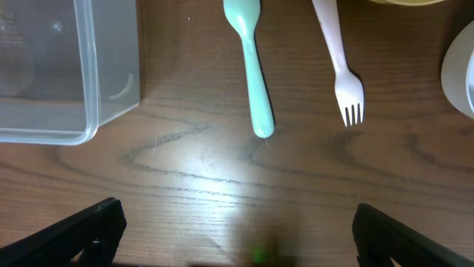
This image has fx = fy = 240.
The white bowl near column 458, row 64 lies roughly 0.232 m from the fingertips.
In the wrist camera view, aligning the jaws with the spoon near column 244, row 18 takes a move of 0.008 m right and 0.075 m up.
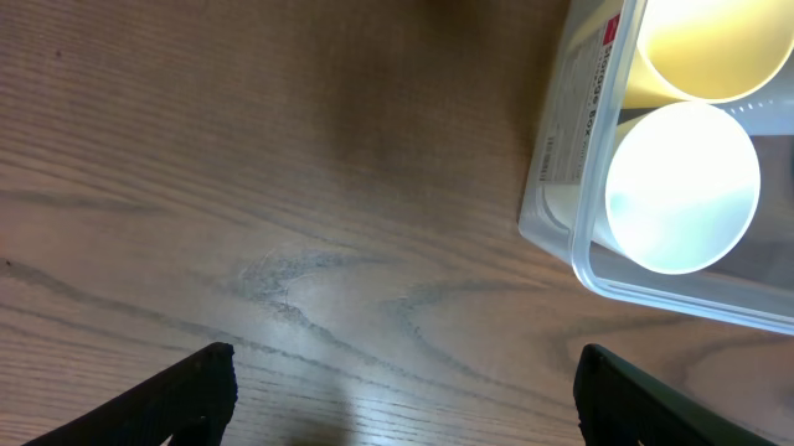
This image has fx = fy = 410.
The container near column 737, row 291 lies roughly 0.315 m from the fingertips.
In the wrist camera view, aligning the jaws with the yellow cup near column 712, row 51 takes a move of 0.153 m right and 0.064 m up.
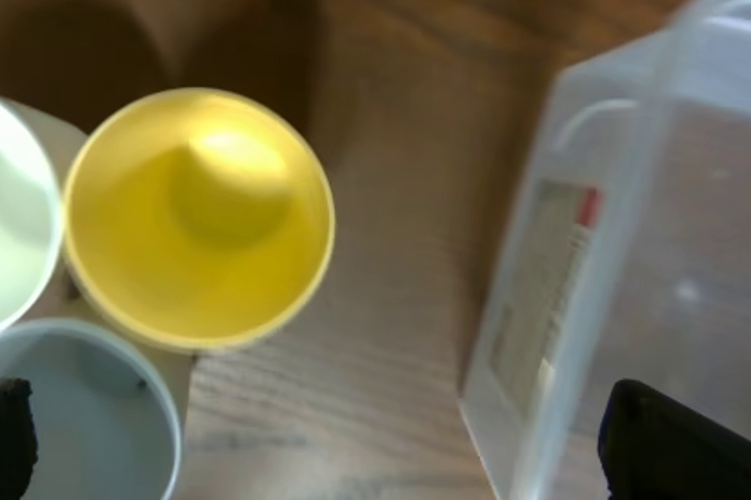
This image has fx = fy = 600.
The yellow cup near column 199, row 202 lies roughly 0.160 m from the fingertips.
